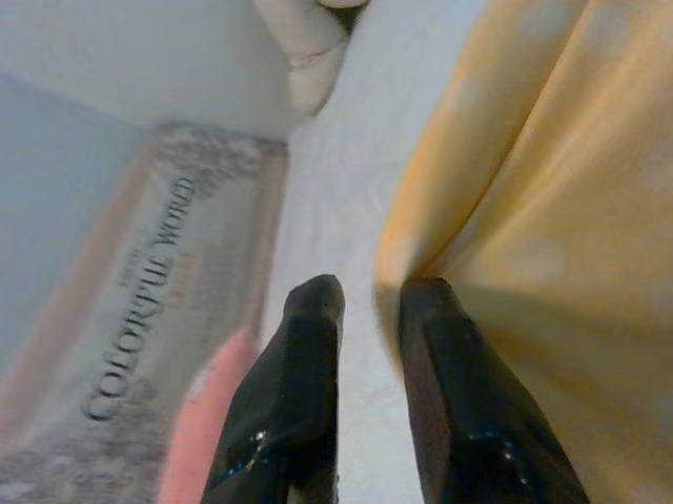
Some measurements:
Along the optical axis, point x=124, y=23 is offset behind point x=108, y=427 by 11.7 cm.
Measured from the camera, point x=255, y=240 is 102.6 cm away.
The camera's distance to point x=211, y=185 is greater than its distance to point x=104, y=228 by 14.0 cm.
